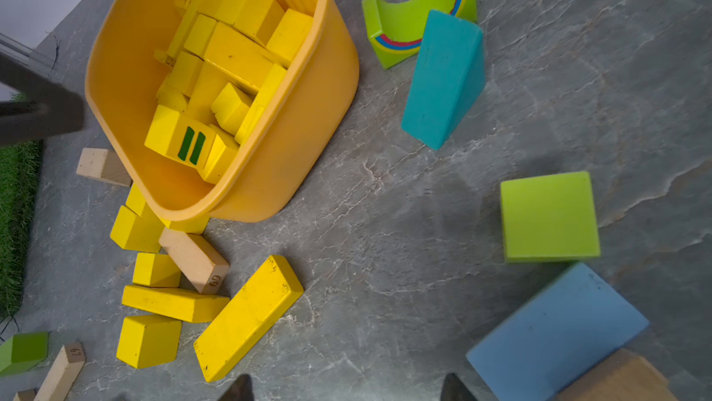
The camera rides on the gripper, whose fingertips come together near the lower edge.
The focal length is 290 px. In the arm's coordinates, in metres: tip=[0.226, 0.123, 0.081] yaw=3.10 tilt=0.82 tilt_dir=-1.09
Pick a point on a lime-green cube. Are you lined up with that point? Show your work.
Lime-green cube: pixel (549, 216)
Where the gripper would land if lowered vertically: (407, 358)
Gap right in the image ≈ 0.066 m
Gap up in the image ≈ 0.058 m
Image right, in the arm's axes = (cos(yaw), sin(yaw)) = (cos(3.10), sin(3.10)) = (-0.999, 0.042)
Image up, in the arm's axes = (-sin(yaw), cos(yaw)) = (-0.042, -0.999)
Move = gap right * image right + gap up * image up = 0.066 * (-0.999, 0.042) + 0.058 * (-0.042, -0.999) = (-0.068, -0.055) m
Goal = tip + move = (0.226, 0.123) + (-0.068, -0.055) = (0.158, 0.068) m
Distance to move = sqrt((-0.068)^2 + (-0.055)^2) = 0.087 m
Lined up (within 0.02 m)? 0.087 >= 0.02, so no
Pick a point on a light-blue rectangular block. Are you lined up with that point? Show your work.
Light-blue rectangular block: pixel (578, 321)
Where the gripper would land if lowered vertically: (407, 358)
Gap right in the image ≈ 0.073 m
Gap up in the image ≈ 0.021 m
Image right, in the arm's axes = (cos(yaw), sin(yaw)) = (cos(3.10), sin(3.10)) = (-0.999, 0.042)
Image up, in the arm's axes = (-sin(yaw), cos(yaw)) = (-0.042, -0.999)
Move = gap right * image right + gap up * image up = 0.073 * (-0.999, 0.042) + 0.021 * (-0.042, -0.999) = (-0.074, -0.018) m
Goal = tip + move = (0.226, 0.123) + (-0.074, -0.018) = (0.152, 0.105) m
Distance to move = sqrt((-0.074)^2 + (-0.018)^2) = 0.076 m
Lined up (within 0.02 m)? 0.076 >= 0.02, so no
